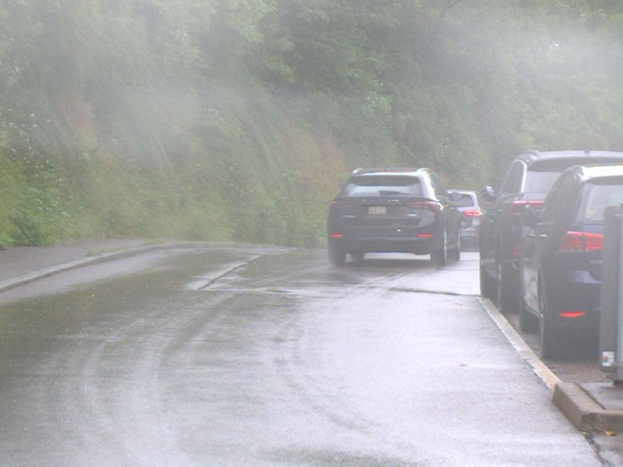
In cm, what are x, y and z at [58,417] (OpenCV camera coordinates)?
(-147, 106, 1331)

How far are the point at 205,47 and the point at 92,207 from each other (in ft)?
50.9

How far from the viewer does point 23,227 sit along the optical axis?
110ft

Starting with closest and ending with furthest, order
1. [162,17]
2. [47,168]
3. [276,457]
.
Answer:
[276,457] < [47,168] < [162,17]

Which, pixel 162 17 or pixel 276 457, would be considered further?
pixel 162 17

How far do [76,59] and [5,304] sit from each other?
22730 mm

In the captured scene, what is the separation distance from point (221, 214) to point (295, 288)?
4312cm

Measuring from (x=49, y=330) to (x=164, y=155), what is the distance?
11.0 metres

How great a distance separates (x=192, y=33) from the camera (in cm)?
5688

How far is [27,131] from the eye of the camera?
3307cm

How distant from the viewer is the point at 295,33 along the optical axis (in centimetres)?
7184

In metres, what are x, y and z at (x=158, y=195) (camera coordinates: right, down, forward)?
(-3.27, -0.82, 49.25)

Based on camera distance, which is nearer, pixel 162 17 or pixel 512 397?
pixel 512 397

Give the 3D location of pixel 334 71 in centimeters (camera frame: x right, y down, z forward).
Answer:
(76, -520, 7428)

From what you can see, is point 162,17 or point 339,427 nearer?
point 339,427

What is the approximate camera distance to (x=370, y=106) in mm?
79880

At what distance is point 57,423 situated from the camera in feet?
42.5

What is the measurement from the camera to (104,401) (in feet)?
46.9

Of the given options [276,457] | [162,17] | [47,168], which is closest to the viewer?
[276,457]

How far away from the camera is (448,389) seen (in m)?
12.6

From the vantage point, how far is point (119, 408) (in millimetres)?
13974

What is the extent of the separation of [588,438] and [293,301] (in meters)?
1.79

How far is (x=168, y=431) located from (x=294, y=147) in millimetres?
57398
